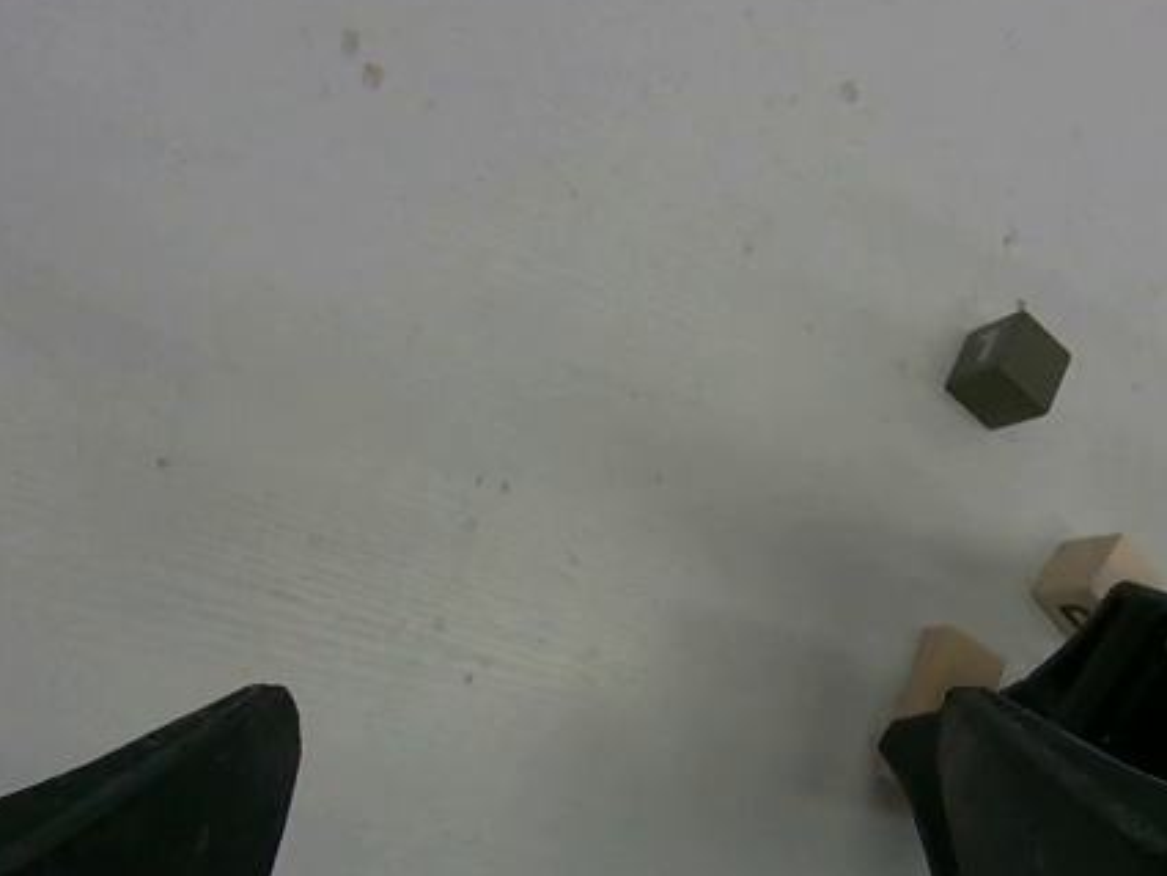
Operator: The beige cube near x=1083, y=569 won't move. To reach it, does the dark grey-brown cube near x=1011, y=369 go up or down in the image?
(1) down
(2) up
Robot: 1
Operator: is the dark grey-brown cube near x=1011, y=369 less than 20 millimeters across
(1) Yes
(2) No
Robot: 2
Operator: Camera stays still; the beige cube near x=1083, y=569 moves. Right or left to be horizontally centred?
(1) left
(2) right
Robot: 1
